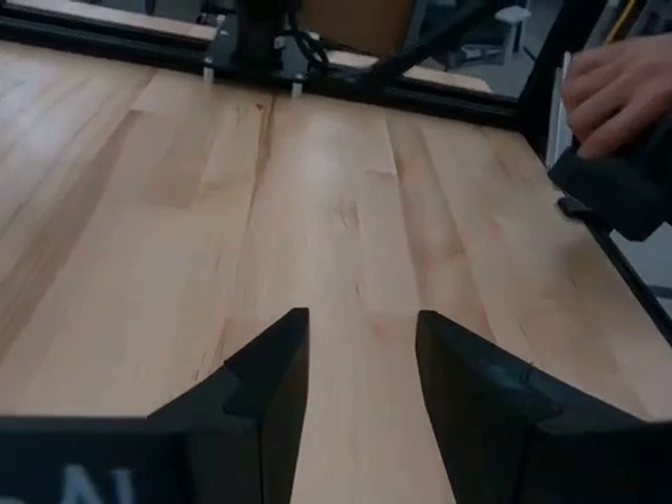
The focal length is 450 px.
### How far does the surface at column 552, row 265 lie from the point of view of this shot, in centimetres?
Around 40.3 centimetres.

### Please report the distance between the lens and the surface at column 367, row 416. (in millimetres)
Approximately 256 millimetres.

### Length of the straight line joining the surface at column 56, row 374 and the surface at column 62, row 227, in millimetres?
125 millimetres

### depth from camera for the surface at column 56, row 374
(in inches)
9.3 inches or so.

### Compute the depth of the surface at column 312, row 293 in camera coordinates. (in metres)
It's roughly 0.319 metres from the lens.

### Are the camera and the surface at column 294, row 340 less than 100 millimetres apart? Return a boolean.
True

